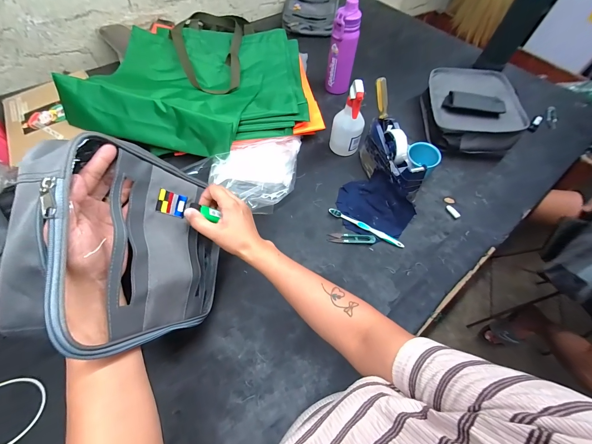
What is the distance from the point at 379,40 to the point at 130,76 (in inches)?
34.15

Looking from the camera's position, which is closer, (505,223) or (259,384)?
(259,384)

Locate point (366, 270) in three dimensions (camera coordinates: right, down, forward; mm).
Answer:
(147, 101, 525)

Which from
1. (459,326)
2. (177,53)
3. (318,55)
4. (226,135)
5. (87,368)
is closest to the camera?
(87,368)

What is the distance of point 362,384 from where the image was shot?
11.11 inches

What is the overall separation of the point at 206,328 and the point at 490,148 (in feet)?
2.637

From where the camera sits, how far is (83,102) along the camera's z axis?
559 millimetres

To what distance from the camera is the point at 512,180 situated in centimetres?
63.9

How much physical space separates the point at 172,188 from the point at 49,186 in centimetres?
14.0

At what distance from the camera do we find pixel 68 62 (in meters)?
0.854

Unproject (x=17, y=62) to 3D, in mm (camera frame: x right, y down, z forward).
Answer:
(-845, -484, 775)

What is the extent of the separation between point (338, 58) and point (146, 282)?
30.28 inches

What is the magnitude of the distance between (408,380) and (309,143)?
601 millimetres

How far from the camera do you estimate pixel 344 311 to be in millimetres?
343

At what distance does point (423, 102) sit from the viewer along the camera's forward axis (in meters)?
0.784

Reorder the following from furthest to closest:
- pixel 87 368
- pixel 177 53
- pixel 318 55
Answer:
pixel 318 55, pixel 177 53, pixel 87 368

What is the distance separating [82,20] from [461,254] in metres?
1.264

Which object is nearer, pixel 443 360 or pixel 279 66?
pixel 443 360

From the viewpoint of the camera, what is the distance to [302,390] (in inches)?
16.37

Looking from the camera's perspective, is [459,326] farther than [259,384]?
Yes

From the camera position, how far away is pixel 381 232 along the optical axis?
557mm

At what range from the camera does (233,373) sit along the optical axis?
1.394 ft

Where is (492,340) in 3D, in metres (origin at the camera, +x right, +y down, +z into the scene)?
(0.887, 0.532, 1.136)
